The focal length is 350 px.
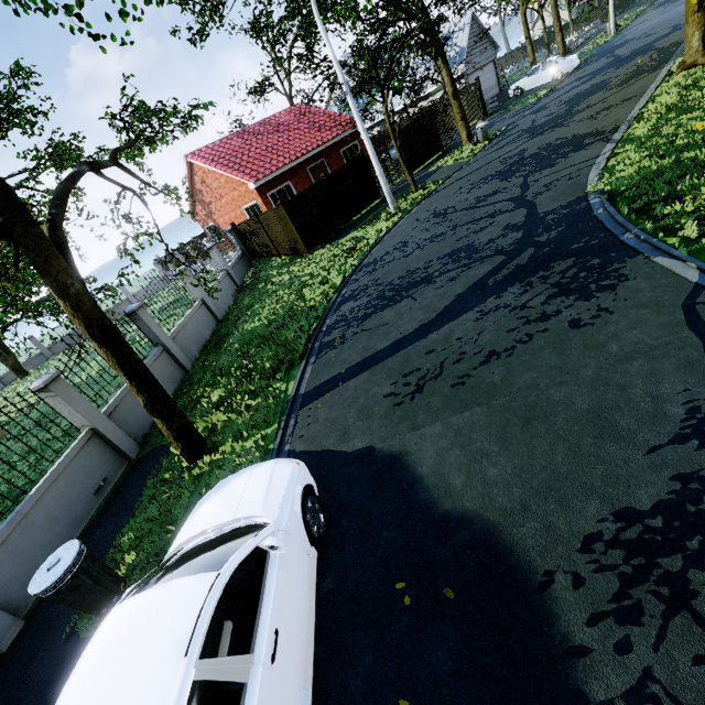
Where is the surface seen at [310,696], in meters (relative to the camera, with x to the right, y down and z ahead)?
(-0.35, 2.87, 2.94)

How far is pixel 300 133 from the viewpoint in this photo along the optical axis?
77.9ft

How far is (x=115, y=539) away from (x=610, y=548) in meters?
7.16

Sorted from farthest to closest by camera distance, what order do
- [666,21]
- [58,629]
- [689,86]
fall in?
[666,21] > [689,86] > [58,629]

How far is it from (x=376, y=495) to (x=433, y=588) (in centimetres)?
130

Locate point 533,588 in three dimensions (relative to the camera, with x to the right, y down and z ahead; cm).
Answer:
(155, 202, 302)

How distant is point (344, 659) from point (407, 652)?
616mm

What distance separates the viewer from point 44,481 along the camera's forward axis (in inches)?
258

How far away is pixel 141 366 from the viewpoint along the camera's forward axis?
6.23 metres

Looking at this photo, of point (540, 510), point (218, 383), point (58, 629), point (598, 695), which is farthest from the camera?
point (218, 383)

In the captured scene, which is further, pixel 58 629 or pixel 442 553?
pixel 58 629

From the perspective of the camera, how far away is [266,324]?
11.4 m

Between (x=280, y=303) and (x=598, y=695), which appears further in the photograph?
(x=280, y=303)

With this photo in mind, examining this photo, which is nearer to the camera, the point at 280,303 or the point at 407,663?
the point at 407,663

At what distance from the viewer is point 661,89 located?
41.1 feet

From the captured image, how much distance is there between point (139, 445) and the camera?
28.2 ft

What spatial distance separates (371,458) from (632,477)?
2935mm

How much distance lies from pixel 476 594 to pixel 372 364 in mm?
4321

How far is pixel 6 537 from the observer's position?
18.8 ft

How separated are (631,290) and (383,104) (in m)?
14.3

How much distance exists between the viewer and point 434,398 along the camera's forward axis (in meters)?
5.41

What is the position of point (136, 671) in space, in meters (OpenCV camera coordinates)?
(-1.52, 2.24, 2.47)

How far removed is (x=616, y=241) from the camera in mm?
6531
